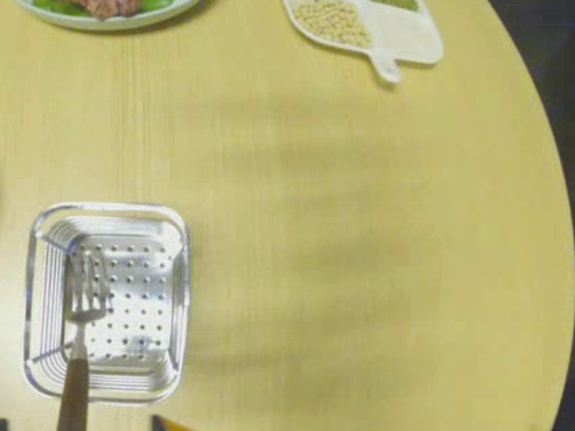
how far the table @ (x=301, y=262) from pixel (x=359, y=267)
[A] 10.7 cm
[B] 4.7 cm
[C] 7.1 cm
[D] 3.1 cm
B
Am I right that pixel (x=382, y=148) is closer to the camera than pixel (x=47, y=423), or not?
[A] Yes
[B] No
B
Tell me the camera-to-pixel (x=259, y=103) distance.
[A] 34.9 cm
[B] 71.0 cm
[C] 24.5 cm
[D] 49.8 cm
A
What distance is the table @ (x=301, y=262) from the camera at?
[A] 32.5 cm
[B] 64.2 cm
A
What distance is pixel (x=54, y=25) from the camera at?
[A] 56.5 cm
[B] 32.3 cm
B
